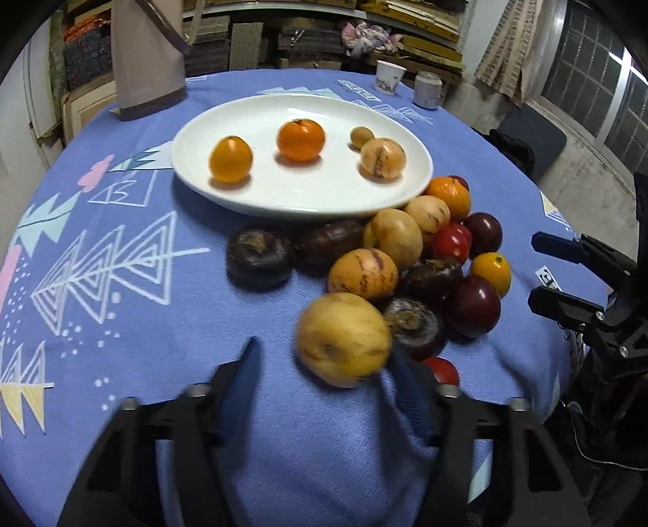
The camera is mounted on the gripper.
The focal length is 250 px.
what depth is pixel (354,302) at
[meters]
0.110m or so.
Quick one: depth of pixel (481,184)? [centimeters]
The camera is 29.3cm from pixel (481,184).
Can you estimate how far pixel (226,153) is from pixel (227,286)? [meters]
Estimated: 0.102m.
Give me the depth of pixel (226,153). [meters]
Pixel (226,153) sits about 0.171m away.
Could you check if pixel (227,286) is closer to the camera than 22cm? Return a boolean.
true
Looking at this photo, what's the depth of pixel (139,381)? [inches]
I'd say 4.0in.
